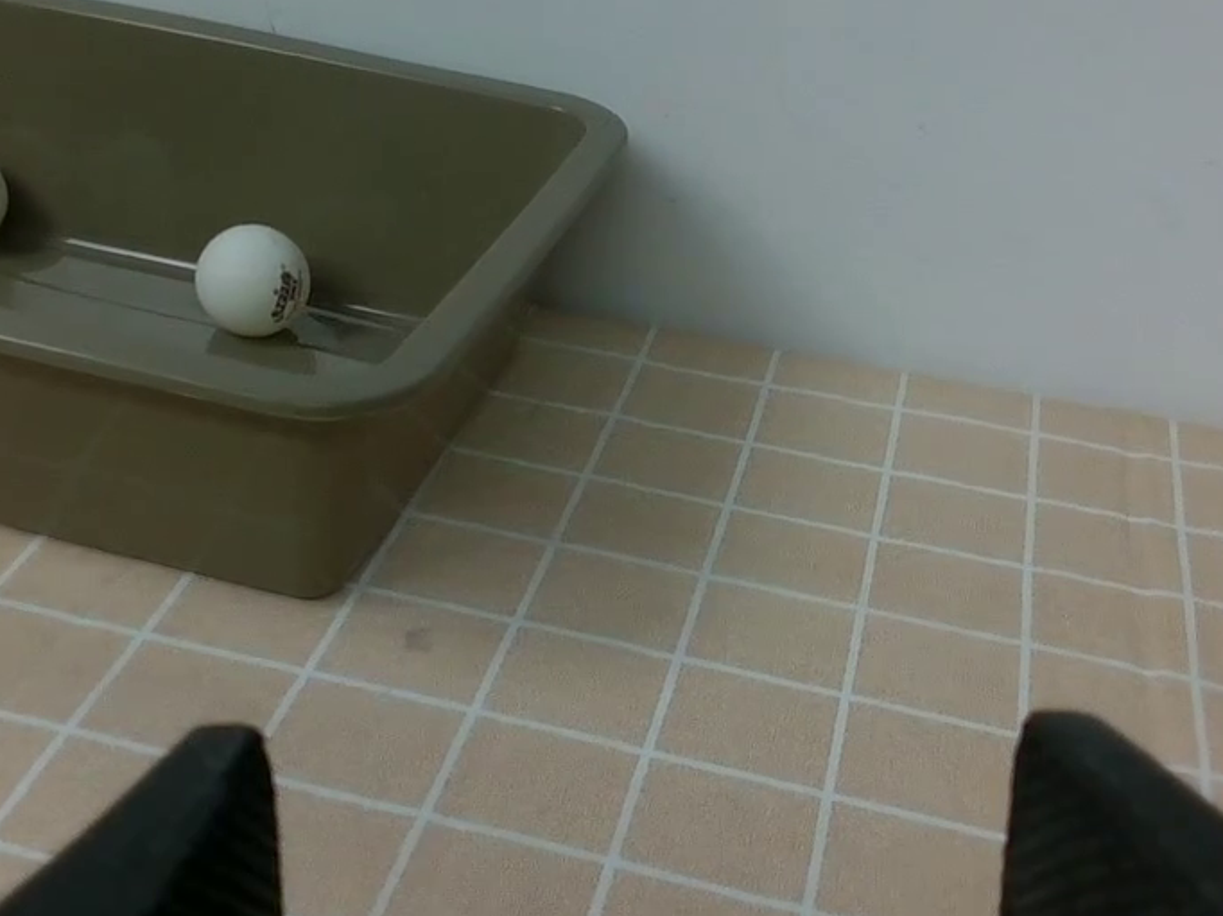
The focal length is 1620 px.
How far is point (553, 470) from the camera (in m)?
0.54
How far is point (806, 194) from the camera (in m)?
0.59
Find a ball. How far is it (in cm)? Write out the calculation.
Position in the image: (250, 275)
Edge pixels: (196, 280), (309, 280)
Span in the image = 309 − 196 = 113 px
Actual span ≈ 3.9 cm
Depth = focal length × actual span / span in the image = 1620 × 3.9 / 113 = 55.9 cm
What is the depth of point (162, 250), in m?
0.63
